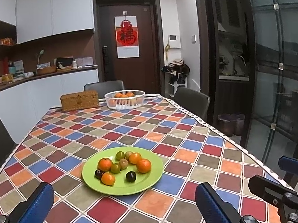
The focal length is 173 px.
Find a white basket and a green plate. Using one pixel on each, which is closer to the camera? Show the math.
White basket: pixel (124, 99), depth ≈ 98.1 cm
Green plate: pixel (149, 182), depth ≈ 40.0 cm
Compare the depths: 40.0 < 98.1
Answer: green plate
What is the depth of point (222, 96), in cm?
204.4
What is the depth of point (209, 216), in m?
0.086
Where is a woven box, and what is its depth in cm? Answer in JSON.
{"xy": [79, 100], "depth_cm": 109.3}
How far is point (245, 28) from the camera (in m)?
1.949
